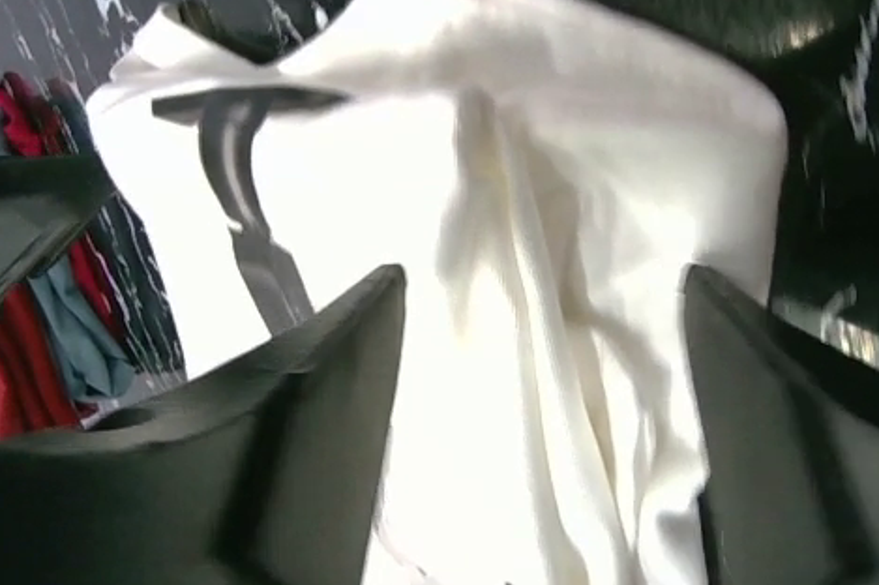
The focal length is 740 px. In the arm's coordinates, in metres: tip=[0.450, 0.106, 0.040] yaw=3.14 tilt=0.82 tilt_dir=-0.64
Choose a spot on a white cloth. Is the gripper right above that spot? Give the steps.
White cloth: pixel (533, 149)
Spot straight below the gripper: (583, 257)
Gap right in the image ≈ -0.008 m
Gap up in the image ≈ 0.025 m
Image right, in the arm's axes = (cos(yaw), sin(yaw)) = (cos(3.14), sin(3.14)) = (-1.000, 0.002)
Image up, in the arm's axes = (-sin(yaw), cos(yaw)) = (-0.002, -1.000)
Move = gap right × image right + gap up × image up = -0.008 × (-1.000, 0.002) + 0.025 × (-0.002, -1.000) = (0.008, -0.025) m
Target = tip + move = (0.450, 0.106) + (0.008, -0.025) = (0.458, 0.081) m
Length of the move = √(0.008² + (-0.025)²) = 0.026 m
Lined up (within 0.02 m)? 0.026 ≥ 0.02, so no
